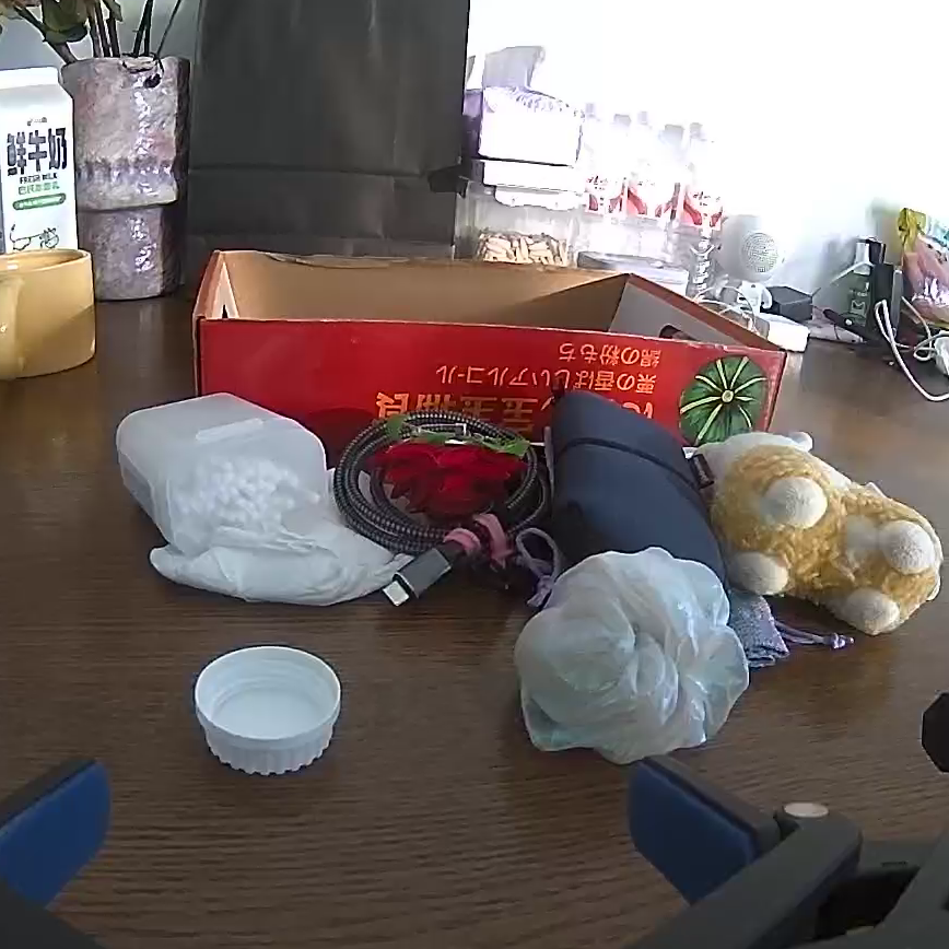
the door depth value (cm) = not visible
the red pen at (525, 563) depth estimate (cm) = not in view
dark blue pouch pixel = (633, 484)
